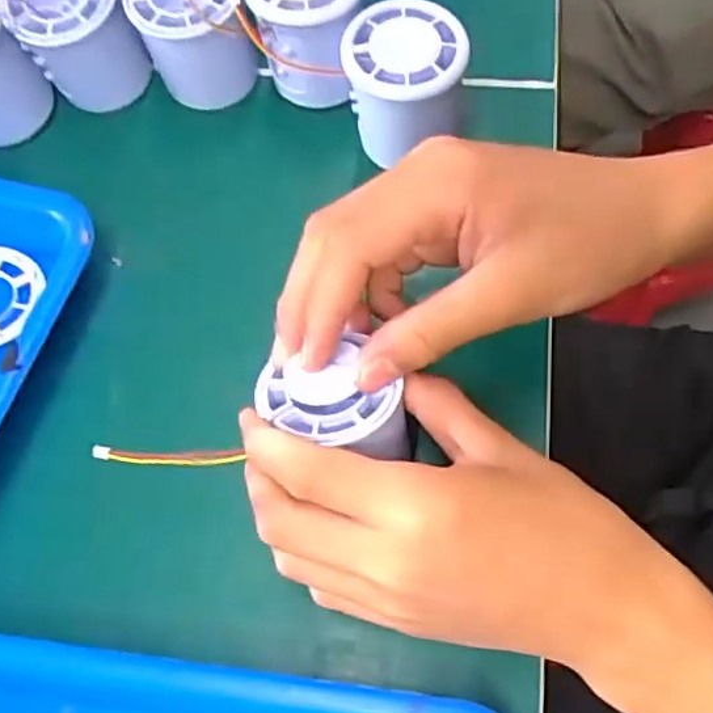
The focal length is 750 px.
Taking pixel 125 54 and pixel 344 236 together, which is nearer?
pixel 344 236

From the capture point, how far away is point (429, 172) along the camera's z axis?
25.5 centimetres

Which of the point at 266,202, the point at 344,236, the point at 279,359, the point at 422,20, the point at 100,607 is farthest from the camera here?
the point at 266,202

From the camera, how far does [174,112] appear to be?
42.1 cm

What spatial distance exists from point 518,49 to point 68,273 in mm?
378

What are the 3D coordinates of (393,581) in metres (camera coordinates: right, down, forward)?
(0.012, 0.075, 0.242)

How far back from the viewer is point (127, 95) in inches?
16.65

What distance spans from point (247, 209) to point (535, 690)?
27.3cm

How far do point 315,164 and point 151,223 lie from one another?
89 mm

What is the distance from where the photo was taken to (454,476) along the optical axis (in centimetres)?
24.4

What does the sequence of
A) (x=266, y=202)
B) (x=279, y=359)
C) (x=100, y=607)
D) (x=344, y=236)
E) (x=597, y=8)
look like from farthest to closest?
(x=597, y=8) > (x=266, y=202) > (x=100, y=607) > (x=279, y=359) > (x=344, y=236)

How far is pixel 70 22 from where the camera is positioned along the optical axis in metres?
0.377

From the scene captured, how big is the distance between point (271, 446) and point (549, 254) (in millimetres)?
117

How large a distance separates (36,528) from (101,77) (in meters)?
0.232

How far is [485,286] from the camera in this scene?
258mm

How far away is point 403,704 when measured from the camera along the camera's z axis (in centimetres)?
26.1

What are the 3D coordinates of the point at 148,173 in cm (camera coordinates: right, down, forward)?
(-10.6, -9.4, 40.9)

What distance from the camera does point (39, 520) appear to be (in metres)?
0.336

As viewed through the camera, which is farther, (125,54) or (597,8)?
(597,8)

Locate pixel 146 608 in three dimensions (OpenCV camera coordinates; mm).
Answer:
(-89, 108, 318)

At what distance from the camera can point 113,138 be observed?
41.9cm

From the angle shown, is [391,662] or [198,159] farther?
[198,159]

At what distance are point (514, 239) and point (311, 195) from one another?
0.171m
